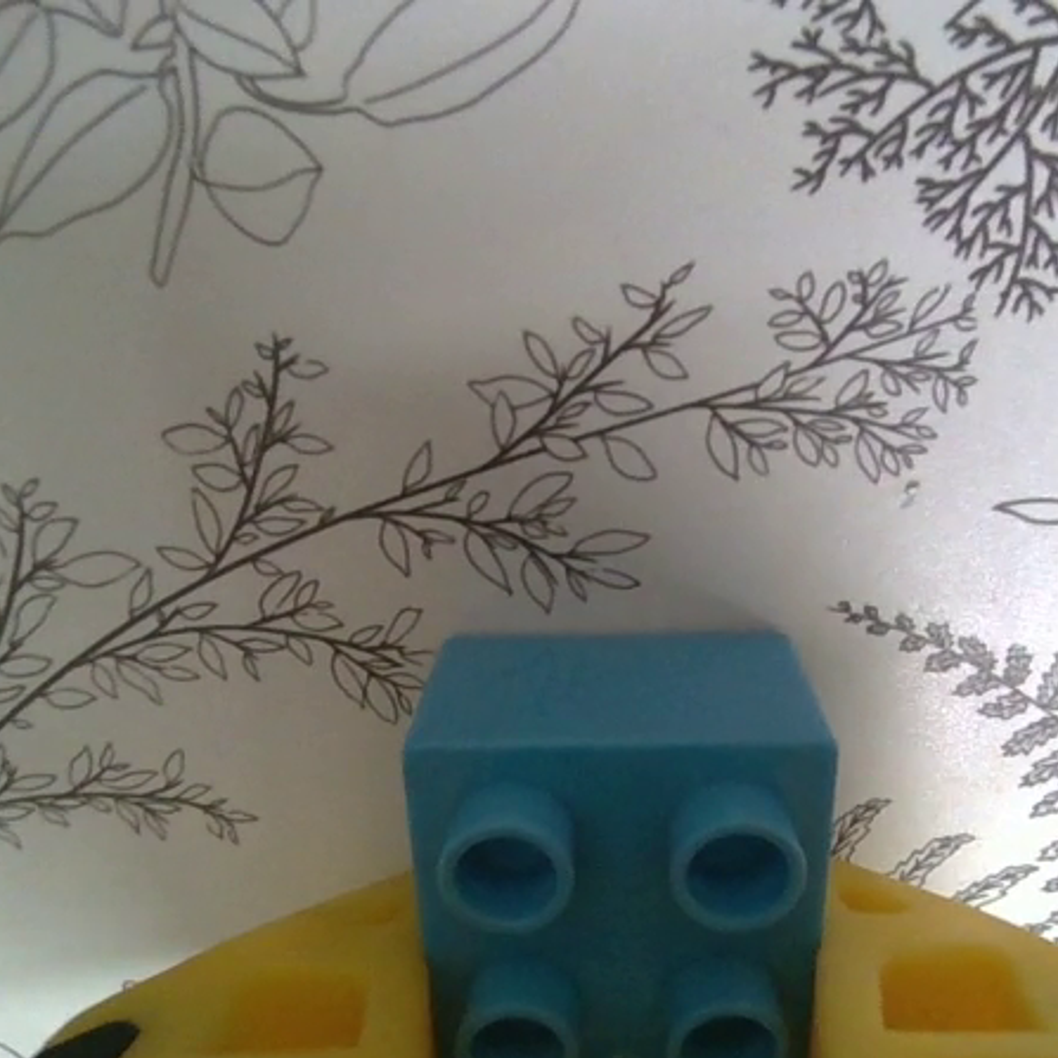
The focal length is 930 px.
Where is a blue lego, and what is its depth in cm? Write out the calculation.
Pixel: (623, 794)
Edge pixels: (417, 884), (824, 884)
Apparent size = 824 - 417 = 407 px
Physical size ≈ 3.1 cm
Depth = focal length * physical size / apparent size = 930 * 3.1 / 407 = 7.1 cm
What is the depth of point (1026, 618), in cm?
8.3
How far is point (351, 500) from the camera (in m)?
0.079
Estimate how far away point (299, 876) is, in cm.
9.3
